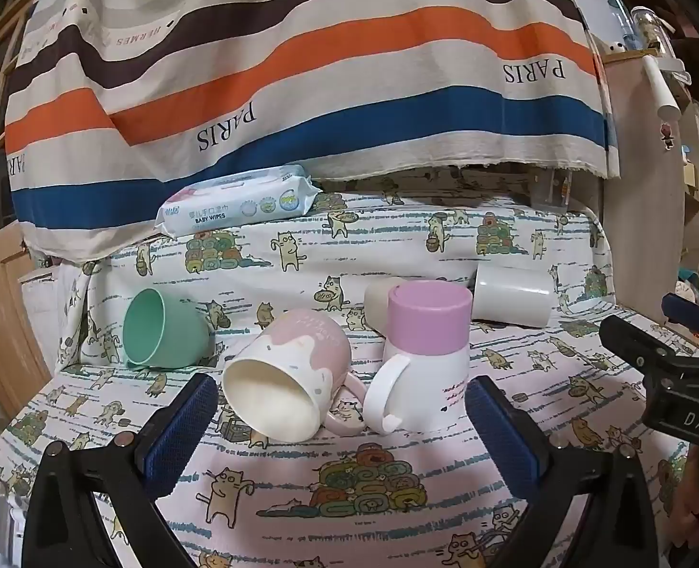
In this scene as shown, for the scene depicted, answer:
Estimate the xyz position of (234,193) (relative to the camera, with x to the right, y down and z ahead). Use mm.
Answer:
(-138, -110, 326)

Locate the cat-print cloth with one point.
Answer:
(370,522)

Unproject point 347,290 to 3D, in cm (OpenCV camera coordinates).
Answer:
(-0.2, 0.9, 38.5)

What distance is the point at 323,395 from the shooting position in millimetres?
190

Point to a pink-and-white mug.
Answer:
(289, 374)

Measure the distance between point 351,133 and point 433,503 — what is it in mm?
426

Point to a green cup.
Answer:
(162, 331)

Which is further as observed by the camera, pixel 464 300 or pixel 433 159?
pixel 433 159

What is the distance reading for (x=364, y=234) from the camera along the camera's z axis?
0.36 m

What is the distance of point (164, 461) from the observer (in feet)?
0.19

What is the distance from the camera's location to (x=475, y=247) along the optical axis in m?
0.39

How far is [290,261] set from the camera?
36.1 cm

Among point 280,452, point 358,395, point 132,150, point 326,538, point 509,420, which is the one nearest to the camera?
point 509,420

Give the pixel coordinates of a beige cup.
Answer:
(379,302)

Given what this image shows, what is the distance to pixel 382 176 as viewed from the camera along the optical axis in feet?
1.64

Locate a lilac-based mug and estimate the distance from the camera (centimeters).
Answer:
(425, 355), 19.6 centimeters

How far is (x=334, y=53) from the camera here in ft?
1.05

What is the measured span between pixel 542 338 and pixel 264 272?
37.0 cm

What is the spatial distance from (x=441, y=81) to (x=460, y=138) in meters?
0.09

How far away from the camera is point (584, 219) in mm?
424

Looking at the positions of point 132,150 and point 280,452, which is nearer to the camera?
point 280,452

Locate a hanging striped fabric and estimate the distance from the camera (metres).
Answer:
(293, 68), 0.332 metres

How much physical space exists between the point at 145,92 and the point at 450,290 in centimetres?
45.4
